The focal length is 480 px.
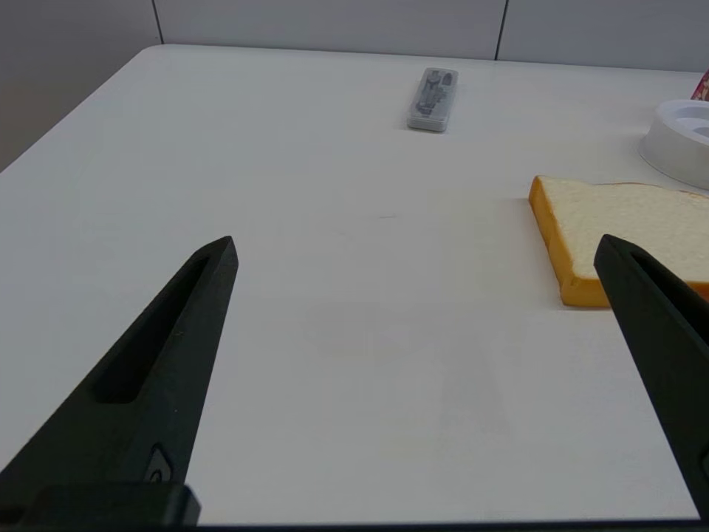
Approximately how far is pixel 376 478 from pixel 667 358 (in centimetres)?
12.8

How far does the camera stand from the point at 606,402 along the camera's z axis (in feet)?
0.689

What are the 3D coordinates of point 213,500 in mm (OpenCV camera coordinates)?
(-52, 87, 179)

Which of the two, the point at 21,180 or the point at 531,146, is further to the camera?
the point at 531,146

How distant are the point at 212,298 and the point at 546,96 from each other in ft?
1.597

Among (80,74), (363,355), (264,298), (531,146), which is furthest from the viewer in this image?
(80,74)

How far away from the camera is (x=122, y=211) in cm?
32.0

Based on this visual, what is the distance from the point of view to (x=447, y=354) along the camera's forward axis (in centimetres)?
23.1

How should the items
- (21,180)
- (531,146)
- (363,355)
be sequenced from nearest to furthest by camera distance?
(363,355) < (21,180) < (531,146)

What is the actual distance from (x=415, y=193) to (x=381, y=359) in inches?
5.97

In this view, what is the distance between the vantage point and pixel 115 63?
0.597 meters

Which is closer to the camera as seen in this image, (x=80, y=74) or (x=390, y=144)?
(x=390, y=144)

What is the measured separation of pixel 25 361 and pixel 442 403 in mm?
193

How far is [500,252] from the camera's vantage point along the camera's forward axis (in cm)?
29.2

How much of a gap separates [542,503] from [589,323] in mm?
108

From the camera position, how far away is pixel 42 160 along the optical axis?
0.369 m

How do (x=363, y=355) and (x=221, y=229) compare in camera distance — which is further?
(x=221, y=229)

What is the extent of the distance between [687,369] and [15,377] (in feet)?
0.840

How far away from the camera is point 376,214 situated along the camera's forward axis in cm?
32.1

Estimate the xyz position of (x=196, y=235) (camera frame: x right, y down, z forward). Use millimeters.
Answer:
(-97, -19, 302)

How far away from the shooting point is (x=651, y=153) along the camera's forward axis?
0.385 m

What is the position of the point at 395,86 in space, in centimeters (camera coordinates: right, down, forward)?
(4.4, -18.8, 49.9)

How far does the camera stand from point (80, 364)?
228 mm
